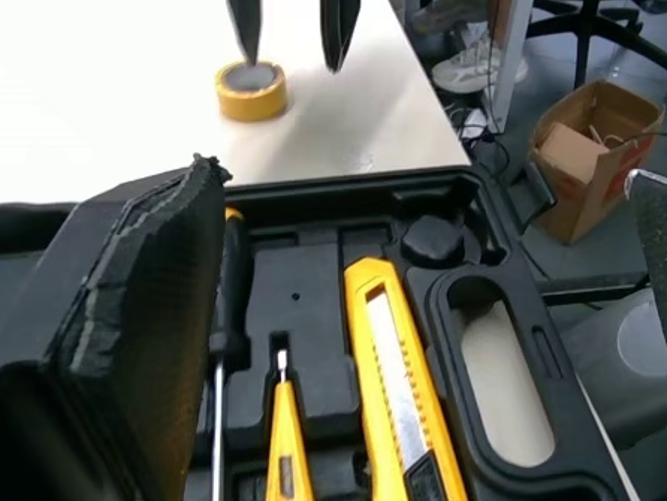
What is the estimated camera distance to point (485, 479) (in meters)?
0.198

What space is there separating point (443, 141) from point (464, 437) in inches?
9.08

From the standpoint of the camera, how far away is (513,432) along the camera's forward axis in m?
0.223

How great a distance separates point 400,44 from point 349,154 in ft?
0.536

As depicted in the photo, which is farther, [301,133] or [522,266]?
[301,133]

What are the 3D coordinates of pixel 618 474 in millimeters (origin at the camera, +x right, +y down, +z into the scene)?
(98, 77, 194)

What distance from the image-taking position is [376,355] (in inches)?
9.29

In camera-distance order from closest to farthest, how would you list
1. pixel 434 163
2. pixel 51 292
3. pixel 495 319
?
pixel 51 292, pixel 495 319, pixel 434 163

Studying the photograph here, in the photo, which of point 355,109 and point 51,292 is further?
point 355,109

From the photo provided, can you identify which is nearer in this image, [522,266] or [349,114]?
[522,266]

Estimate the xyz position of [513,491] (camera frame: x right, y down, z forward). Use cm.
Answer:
(6.1, 8.1, 19.5)

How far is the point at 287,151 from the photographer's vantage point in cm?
38.6

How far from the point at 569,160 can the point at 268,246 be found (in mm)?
1011

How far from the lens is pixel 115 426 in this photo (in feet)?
0.204

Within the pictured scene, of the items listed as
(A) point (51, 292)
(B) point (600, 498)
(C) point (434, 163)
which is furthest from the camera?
(C) point (434, 163)

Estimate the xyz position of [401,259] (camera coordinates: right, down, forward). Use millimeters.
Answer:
(33, 4, 280)

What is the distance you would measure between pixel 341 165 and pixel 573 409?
0.213 meters

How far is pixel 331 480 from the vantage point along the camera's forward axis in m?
0.215

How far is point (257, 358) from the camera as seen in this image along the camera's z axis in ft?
0.791

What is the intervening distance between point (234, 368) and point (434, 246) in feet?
0.343

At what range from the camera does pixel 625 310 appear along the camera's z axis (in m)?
0.420

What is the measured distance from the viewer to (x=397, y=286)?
26.0cm

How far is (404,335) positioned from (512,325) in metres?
0.053
